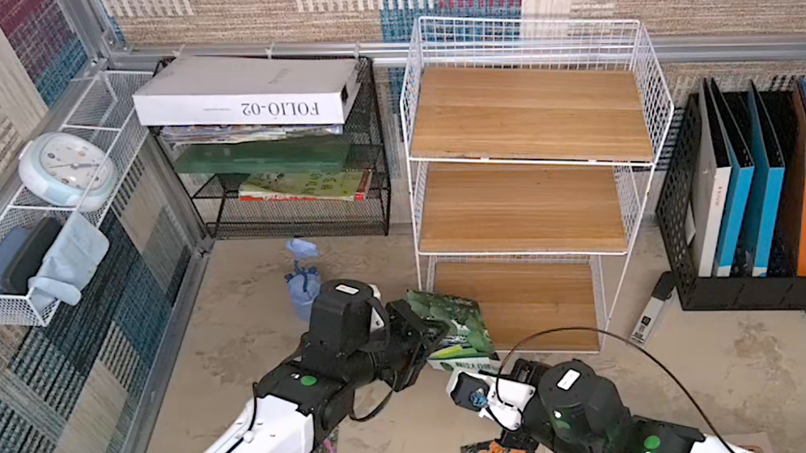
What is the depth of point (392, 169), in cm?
115.2
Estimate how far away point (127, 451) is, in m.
1.001
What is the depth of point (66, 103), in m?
0.859
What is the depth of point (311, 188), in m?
1.012
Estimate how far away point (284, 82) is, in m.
0.853
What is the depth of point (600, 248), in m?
0.854
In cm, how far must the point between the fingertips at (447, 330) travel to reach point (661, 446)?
33.6
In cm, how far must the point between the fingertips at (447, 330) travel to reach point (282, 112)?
36.0
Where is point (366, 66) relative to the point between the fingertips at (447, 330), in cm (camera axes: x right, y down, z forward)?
-12.9, -39.8, 12.1
